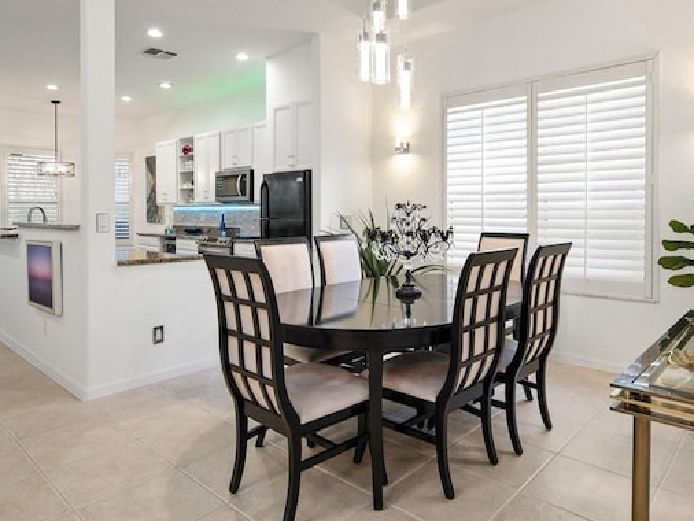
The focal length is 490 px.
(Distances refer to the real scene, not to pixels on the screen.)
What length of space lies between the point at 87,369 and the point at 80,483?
115cm

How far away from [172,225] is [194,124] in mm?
1729

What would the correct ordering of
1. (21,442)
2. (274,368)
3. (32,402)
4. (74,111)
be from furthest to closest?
(74,111), (32,402), (21,442), (274,368)

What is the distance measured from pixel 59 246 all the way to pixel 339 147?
2551 mm

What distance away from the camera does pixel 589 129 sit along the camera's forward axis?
372 cm

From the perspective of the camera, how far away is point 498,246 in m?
3.50

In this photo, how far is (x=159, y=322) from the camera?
3.66 m

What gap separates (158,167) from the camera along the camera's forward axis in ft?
26.4

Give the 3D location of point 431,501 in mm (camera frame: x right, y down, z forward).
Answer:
(360, 1013, 2114)

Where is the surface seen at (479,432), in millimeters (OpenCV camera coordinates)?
(737, 950, 2744)

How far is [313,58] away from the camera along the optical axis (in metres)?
4.68

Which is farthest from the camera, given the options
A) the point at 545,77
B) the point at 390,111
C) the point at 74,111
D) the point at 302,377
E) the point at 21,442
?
the point at 74,111

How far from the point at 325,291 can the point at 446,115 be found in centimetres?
250

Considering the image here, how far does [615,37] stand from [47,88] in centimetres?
690

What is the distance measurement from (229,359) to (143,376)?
5.81 ft

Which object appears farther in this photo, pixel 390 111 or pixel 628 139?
pixel 390 111

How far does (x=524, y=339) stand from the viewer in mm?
2491

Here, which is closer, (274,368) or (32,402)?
(274,368)

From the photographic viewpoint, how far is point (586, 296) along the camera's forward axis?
12.7ft

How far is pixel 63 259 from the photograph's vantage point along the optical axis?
3533 mm

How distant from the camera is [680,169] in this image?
3.31 m

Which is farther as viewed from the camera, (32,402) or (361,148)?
(361,148)

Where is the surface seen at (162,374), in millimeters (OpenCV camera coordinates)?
(-1335, 827, 3693)
